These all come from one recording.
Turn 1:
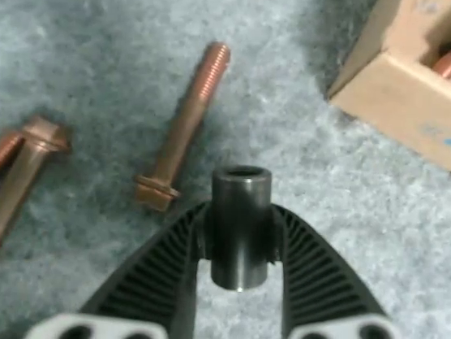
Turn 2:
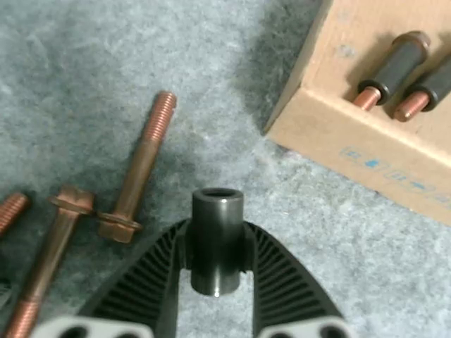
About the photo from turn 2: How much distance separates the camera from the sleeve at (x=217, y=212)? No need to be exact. Around 4 in
